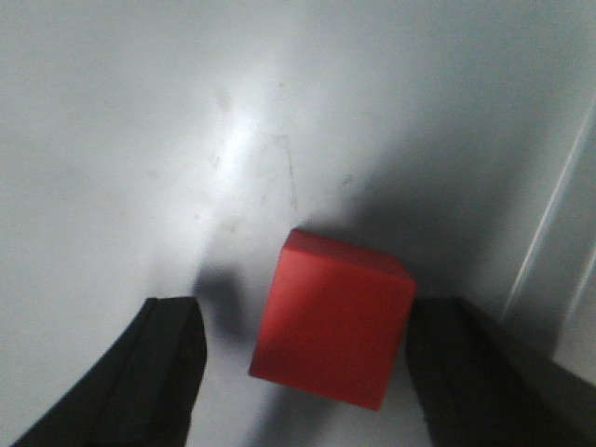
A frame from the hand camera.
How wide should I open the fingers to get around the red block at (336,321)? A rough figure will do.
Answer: ~33 millimeters
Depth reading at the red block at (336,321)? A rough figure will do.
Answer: ~111 millimeters
